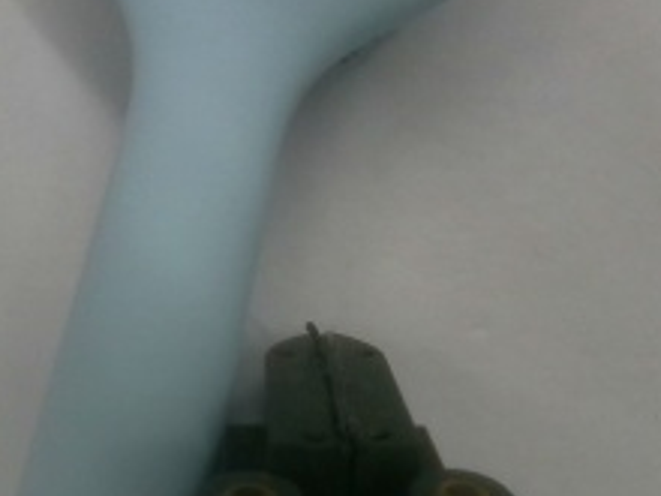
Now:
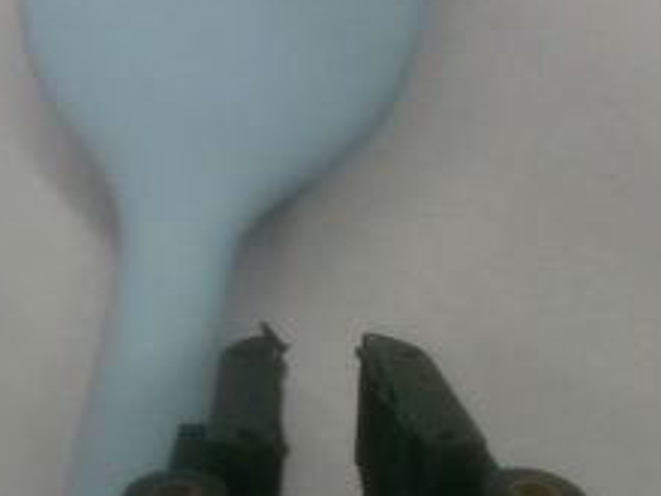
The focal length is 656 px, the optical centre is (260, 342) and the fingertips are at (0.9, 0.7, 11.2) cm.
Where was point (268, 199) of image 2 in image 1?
[332, 54]
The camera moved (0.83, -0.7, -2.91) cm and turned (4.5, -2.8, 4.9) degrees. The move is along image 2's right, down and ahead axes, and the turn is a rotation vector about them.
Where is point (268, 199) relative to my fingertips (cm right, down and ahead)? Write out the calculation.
Same point in image 1: (332, 54)
Lens distortion: small
Corrected for the turn = (332, 54) rotated by (-4.5, 2.8, -4.9) degrees = (340, 106)
Shift in y = 106 - 199 = -93 px
Pixels from centre = 106 - 342 = -236 px
Depth = (focal length * move down - pixels from centre * move ahead) / shift = (656 * (-0.7) - (-236) * (-2.91)) / (-93) = (-459.2 - 686.76) / (-93) = -1145.96 / (-93) = 12.3 cm
Right of the camera = (x - centre x) * depth / focal length = (268 - 260) * 12.3 / 656 = 0.2 cm
Down from the camera = (y - centre y) * depth / focal length = (199 - 342) * 12.3 / 656 = -2.7 cm
Offset = (right, down, depth) - fingertips = (0.2, -2.7, 12.3) - (0.9, 0.7, 11.2) = (-0.7, -3.4, 1.1) cm
If I closed now, would that point be between the fingertips? no
